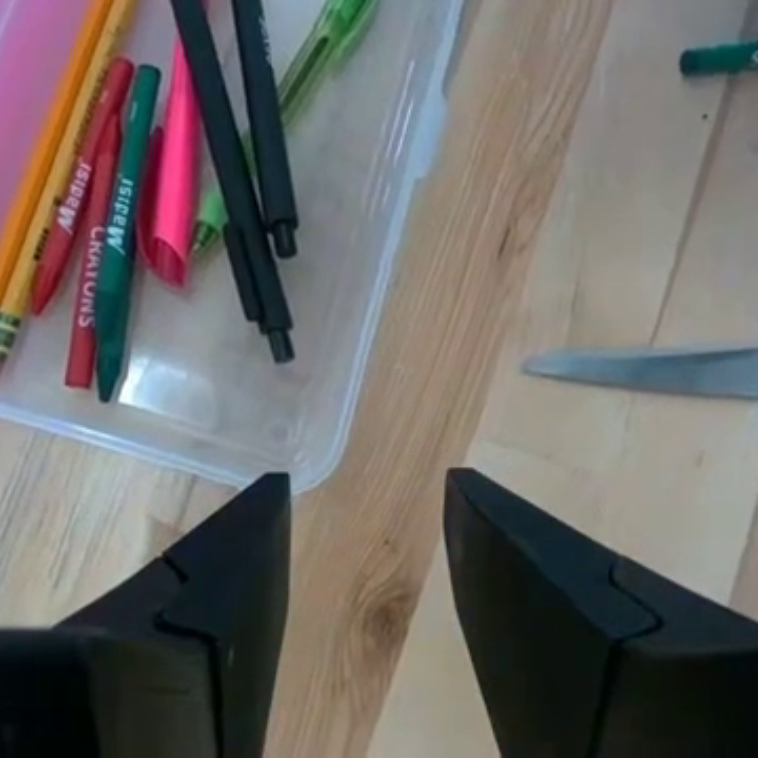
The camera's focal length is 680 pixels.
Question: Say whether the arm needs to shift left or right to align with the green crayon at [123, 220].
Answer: left

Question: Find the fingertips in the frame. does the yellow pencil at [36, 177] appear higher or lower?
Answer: Higher

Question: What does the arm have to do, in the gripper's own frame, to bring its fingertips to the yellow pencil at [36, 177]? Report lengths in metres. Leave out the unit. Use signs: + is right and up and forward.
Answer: -0.097, 0.044, 0.128

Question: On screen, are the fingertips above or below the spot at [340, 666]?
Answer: Above

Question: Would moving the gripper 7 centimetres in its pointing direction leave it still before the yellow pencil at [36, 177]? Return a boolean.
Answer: True

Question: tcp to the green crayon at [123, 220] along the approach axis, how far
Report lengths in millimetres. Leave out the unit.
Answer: 113

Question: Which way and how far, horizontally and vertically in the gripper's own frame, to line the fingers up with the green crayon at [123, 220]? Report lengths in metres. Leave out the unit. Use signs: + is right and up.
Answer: -0.067, 0.032

